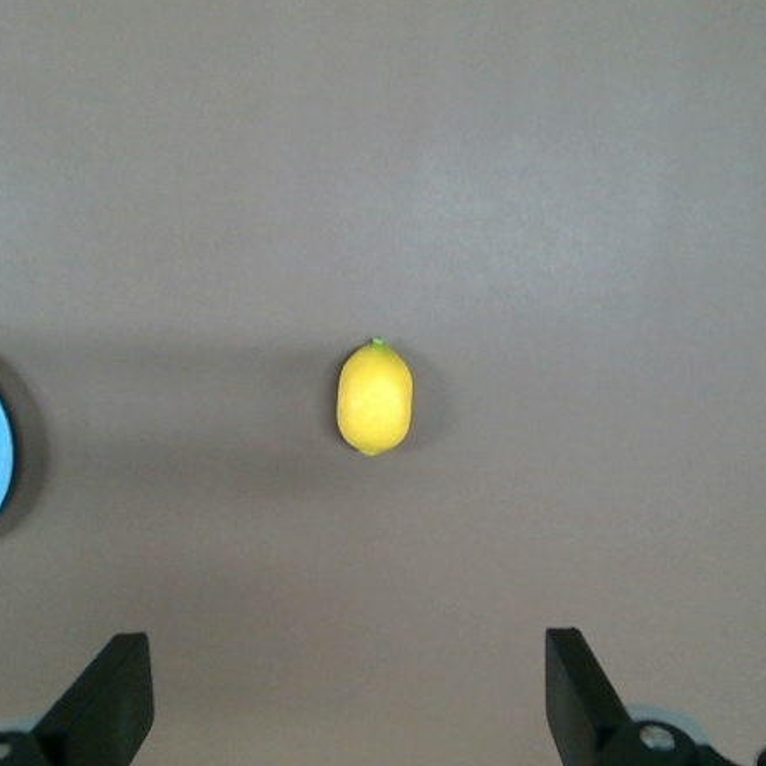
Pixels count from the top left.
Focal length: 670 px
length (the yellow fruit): 9.0 cm
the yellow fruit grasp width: 5.7 cm
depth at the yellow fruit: 51.2 cm
